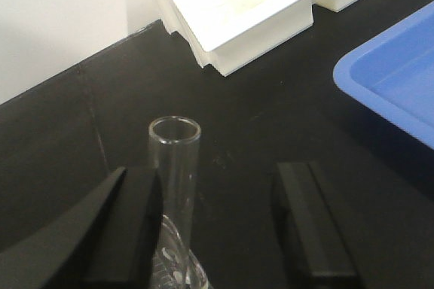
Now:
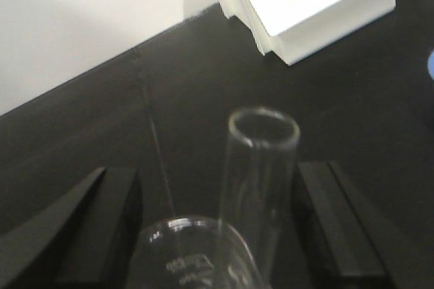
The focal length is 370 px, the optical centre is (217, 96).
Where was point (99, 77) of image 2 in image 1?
[44, 93]
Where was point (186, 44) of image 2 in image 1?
[131, 59]
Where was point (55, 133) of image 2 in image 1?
out of view
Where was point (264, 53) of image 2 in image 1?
[202, 66]
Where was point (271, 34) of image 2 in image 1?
[206, 50]
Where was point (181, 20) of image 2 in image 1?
[125, 36]
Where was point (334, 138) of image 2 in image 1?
[261, 138]
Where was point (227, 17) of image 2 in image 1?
[169, 33]
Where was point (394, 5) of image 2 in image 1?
[312, 21]
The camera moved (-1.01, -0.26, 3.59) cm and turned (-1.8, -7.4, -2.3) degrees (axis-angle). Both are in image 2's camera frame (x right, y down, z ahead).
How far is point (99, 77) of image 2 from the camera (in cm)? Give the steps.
In image 1: (44, 93)
Lens distortion: small
Without the rotation = (44, 93) rotated by (1.8, 7.4, 2.3) degrees = (100, 76)
Disparity in x = 100 - 99 = 1 px, too small to triangulate
Depth: about 57.9 cm
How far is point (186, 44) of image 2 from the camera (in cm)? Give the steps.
In image 1: (131, 59)
Lens distortion: small
Without the rotation = (131, 59) rotated by (1.8, 7.4, 2.3) degrees = (182, 46)
Disparity in x = 182 - 186 = -4 px, too small to triangulate
Depth: about 54.2 cm
